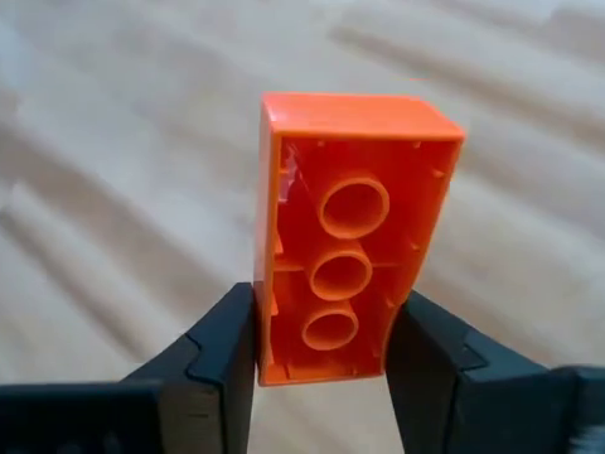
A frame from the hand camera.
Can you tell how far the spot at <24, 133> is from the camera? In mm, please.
The z-distance from the camera to the spot at <24, 133> is 344 millimeters.
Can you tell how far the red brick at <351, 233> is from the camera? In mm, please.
The z-distance from the camera to the red brick at <351, 233> is 76 millimeters.
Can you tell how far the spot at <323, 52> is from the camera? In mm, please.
The z-distance from the camera to the spot at <323, 52> is 283 millimeters.
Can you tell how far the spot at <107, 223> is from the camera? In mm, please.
The z-distance from the camera to the spot at <107, 223> is 305 millimeters.
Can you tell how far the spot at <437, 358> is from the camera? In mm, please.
The z-distance from the camera to the spot at <437, 358> is 69 millimeters.
